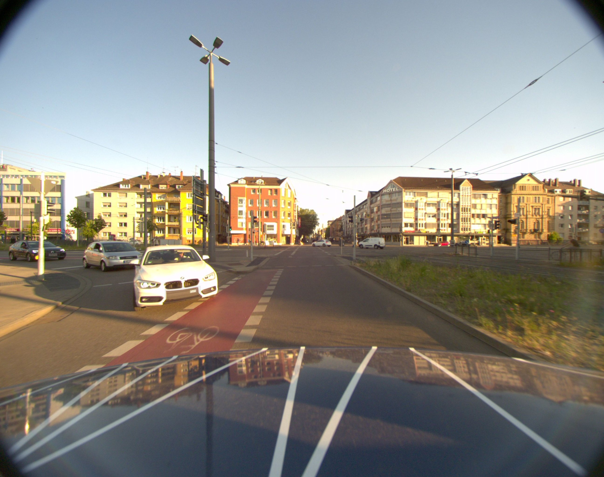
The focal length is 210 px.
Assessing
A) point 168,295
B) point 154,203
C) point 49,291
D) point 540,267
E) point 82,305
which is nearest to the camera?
point 168,295

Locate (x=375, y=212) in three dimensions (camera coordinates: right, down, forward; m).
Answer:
(24.44, -9.43, 71.94)

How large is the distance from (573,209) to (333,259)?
9774 cm

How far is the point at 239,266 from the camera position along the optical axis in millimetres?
12906

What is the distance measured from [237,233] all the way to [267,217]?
376 inches

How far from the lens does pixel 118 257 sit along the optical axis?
1080cm

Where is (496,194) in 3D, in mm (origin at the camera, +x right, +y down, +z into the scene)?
(57458, -13775, 63002)

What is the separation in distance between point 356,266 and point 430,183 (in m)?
67.8

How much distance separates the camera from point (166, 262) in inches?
289

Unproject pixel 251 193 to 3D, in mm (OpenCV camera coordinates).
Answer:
(-14765, -13489, 60139)

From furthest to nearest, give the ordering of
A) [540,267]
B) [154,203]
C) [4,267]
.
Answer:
[154,203] → [4,267] → [540,267]

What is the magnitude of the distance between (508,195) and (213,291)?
294ft

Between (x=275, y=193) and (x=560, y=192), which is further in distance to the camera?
(x=560, y=192)

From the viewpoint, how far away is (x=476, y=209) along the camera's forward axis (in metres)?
62.8

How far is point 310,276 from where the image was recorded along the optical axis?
9.30 meters

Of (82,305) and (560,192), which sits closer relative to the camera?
(82,305)

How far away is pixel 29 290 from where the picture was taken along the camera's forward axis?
7517mm

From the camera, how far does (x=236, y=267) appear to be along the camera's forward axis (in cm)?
1260

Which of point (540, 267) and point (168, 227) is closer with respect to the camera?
point (540, 267)

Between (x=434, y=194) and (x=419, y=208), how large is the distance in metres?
6.10

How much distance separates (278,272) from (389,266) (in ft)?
17.0

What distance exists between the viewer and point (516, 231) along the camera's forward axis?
6394 cm

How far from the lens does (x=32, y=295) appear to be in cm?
690
